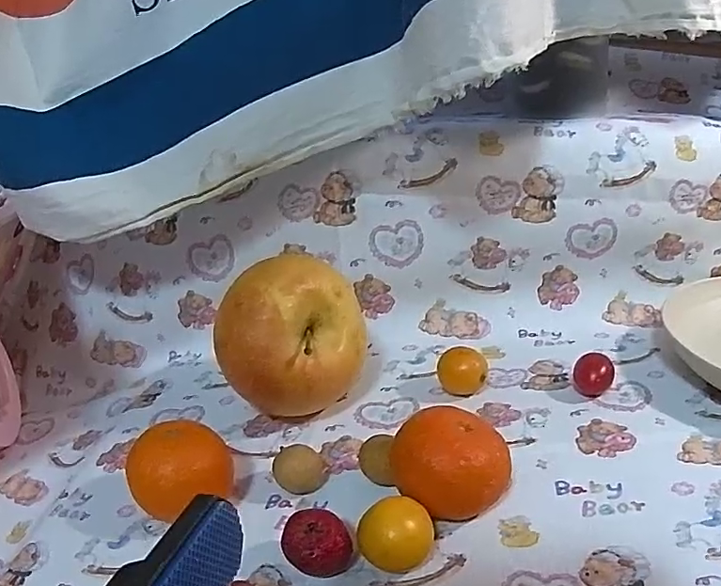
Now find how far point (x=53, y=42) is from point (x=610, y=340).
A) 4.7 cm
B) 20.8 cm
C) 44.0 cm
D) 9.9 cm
C

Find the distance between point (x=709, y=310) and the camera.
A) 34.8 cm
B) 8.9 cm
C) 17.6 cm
A

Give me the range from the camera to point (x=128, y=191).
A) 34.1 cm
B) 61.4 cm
A

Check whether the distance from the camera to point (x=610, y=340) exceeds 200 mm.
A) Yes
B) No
A

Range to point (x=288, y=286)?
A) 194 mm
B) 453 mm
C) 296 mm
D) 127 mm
C

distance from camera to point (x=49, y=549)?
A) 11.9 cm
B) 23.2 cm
B

